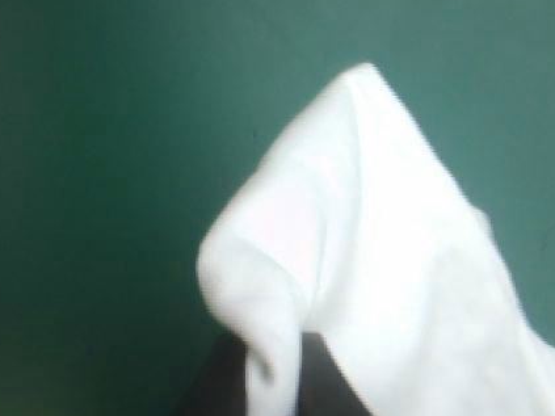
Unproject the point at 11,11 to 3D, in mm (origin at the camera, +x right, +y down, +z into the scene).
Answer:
(-101, -75, 248)

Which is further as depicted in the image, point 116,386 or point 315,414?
point 116,386

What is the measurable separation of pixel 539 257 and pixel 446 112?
0.063 m

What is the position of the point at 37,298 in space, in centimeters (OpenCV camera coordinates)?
(-8.8, 3.3, 23.8)

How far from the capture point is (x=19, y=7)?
0.248 m

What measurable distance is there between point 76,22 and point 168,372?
136 millimetres

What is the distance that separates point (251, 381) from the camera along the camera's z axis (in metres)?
0.098

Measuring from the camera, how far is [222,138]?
24.4cm

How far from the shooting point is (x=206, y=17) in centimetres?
24.8

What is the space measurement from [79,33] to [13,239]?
0.082 metres

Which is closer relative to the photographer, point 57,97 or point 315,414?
point 315,414

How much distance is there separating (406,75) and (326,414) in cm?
18.2

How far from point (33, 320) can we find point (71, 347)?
0.057 feet

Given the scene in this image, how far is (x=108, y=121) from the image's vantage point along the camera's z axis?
24.5cm

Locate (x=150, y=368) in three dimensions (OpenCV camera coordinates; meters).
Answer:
(-0.046, 0.058, 0.235)

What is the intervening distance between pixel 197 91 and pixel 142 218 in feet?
0.172

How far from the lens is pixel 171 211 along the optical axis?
0.241 meters

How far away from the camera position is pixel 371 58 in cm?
24.7

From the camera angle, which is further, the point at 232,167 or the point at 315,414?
the point at 232,167

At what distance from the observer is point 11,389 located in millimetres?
234

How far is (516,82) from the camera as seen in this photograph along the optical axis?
24.6 cm
